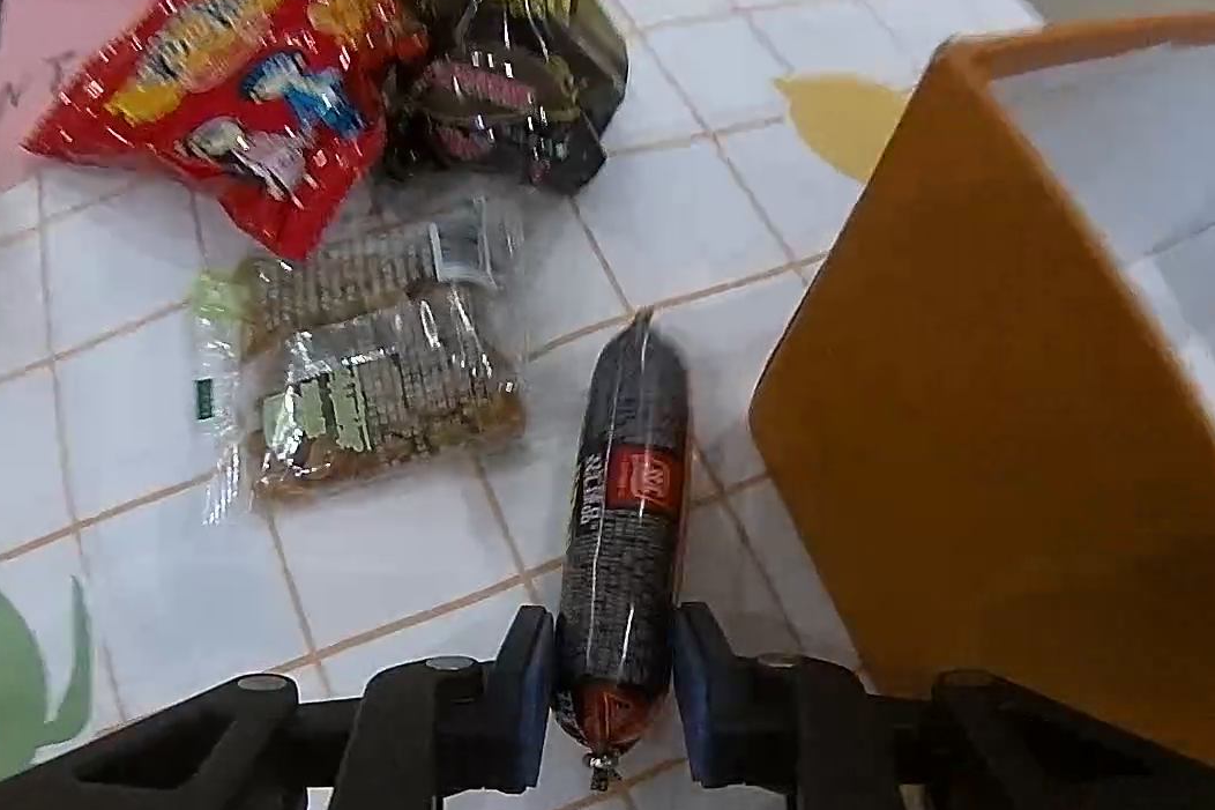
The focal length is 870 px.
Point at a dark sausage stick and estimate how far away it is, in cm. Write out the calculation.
Location: (623, 526)
Edge pixels: (567, 546), (679, 558)
Apparent size = √((679 - 567)² + (558 - 546)²) = 113 px
Physical size ≈ 2.1 cm
Depth = focal length × physical size / apparent size = 870 × 2.1 / 113 = 16.2 cm
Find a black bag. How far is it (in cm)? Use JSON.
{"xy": [520, 75], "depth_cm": 20.3}
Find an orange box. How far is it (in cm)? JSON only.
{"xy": [1020, 388], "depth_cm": 10.5}
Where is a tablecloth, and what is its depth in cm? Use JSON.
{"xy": [410, 608], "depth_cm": 17.2}
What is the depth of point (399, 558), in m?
0.176
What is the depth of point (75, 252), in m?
0.197
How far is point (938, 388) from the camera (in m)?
0.122
